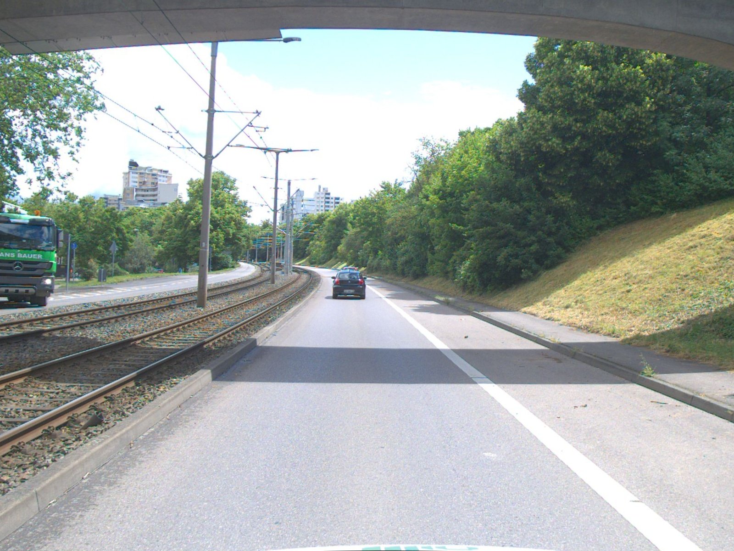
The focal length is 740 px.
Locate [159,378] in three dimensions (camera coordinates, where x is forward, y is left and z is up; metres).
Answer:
(11.25, 3.13, -1.48)

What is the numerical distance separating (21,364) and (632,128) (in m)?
25.7

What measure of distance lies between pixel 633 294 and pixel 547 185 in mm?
11077

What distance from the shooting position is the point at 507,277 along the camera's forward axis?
33.4 meters

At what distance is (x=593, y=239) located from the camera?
31.5m

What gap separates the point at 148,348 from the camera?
50.3ft

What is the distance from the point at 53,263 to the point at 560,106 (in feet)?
68.1

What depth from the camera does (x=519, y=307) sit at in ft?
89.0

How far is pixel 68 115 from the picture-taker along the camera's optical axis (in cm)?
2663

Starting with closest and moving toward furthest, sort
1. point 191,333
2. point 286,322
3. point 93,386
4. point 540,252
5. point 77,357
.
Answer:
point 93,386 → point 77,357 → point 191,333 → point 286,322 → point 540,252

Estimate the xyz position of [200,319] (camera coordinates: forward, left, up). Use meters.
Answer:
(22.16, 4.94, -1.25)

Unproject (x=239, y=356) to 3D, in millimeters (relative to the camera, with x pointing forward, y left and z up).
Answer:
(12733, 2184, -1315)

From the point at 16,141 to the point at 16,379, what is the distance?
66.0ft

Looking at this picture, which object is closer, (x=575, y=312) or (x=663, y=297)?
(x=663, y=297)

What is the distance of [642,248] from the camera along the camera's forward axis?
85.9 ft

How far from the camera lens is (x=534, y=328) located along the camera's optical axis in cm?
1919

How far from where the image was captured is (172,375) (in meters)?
11.8

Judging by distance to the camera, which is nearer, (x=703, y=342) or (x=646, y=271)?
(x=703, y=342)

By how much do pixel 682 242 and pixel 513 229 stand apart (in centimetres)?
796

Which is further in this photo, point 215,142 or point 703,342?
point 215,142

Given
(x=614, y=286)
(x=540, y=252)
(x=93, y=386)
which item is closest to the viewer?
(x=93, y=386)

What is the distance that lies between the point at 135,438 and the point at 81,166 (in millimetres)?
25346

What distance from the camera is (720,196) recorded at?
28.6 metres
